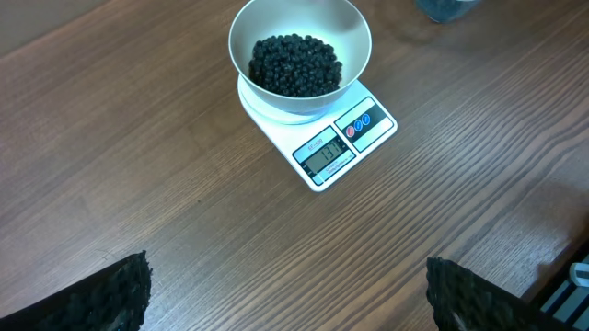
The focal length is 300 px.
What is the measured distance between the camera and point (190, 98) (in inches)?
17.18

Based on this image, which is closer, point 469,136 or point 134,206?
point 134,206

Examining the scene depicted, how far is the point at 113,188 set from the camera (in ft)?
1.287

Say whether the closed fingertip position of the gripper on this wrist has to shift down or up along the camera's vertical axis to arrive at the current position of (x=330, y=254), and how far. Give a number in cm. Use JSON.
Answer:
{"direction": "down", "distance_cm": 7.5}

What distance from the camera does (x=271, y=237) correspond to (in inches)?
14.78

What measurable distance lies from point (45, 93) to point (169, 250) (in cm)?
31.0

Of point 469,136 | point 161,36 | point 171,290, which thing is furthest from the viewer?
point 161,36

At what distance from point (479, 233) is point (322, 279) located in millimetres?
212

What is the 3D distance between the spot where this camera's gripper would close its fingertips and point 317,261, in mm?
286

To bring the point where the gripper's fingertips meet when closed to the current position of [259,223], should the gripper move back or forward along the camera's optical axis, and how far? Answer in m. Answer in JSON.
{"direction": "forward", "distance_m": 0.285}

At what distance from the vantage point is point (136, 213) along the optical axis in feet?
1.255

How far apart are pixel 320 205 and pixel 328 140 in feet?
0.282

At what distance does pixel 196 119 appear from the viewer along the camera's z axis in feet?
1.398

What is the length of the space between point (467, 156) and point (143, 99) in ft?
1.548

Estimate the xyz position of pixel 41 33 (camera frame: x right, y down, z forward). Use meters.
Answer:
(-0.404, -0.212, 0.471)

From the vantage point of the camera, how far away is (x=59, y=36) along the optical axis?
0.470m

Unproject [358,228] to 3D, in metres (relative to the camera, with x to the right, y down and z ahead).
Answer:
(0.080, 0.079, 0.380)

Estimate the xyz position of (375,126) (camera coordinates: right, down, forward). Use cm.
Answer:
(10.8, -5.4, 40.5)

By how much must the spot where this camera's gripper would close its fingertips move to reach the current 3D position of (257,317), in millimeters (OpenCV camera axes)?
(-43, 143, 251)

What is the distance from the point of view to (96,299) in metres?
0.071

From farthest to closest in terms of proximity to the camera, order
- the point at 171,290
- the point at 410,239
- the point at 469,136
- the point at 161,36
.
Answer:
the point at 161,36, the point at 469,136, the point at 410,239, the point at 171,290

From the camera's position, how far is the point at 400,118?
0.431 meters

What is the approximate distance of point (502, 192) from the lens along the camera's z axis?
0.399 meters

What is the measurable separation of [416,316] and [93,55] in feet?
1.923

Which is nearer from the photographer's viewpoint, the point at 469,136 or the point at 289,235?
the point at 289,235

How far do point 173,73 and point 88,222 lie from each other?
0.240 meters
